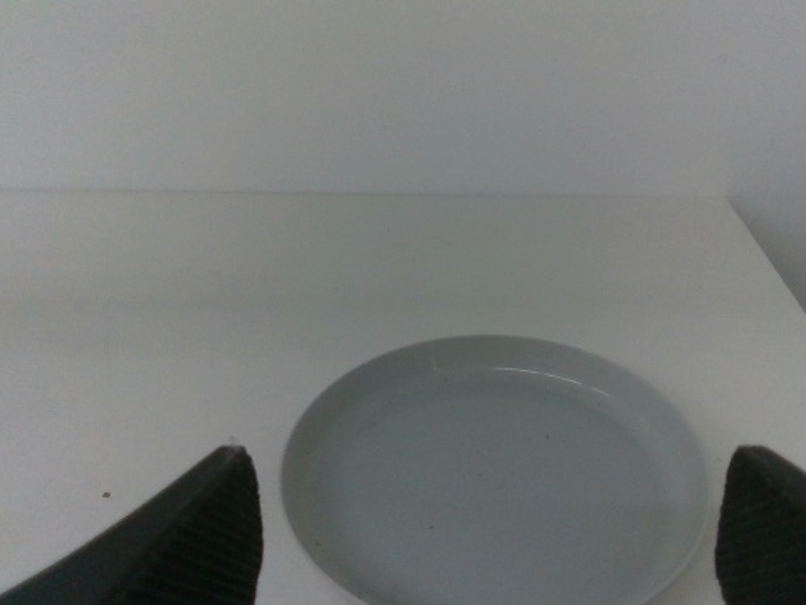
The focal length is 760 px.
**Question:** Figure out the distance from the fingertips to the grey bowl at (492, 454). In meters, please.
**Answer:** 0.25 meters

